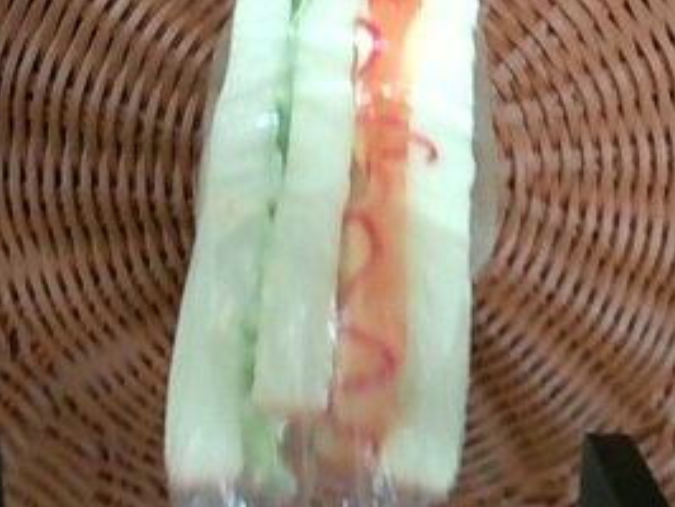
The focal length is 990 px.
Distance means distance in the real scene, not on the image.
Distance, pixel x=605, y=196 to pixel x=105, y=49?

5.4 inches

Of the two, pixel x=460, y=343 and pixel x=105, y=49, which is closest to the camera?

pixel x=460, y=343

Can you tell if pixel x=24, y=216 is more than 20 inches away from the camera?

no

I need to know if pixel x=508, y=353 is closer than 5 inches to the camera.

no

